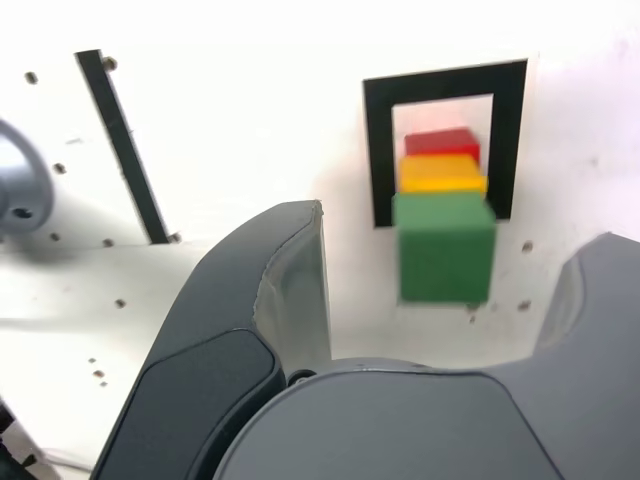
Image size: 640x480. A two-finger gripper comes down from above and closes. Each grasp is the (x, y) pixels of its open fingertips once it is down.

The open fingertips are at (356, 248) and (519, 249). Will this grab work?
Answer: Yes

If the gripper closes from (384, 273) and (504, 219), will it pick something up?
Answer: Yes

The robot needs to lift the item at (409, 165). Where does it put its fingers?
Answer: [[372, 228], [503, 221]]

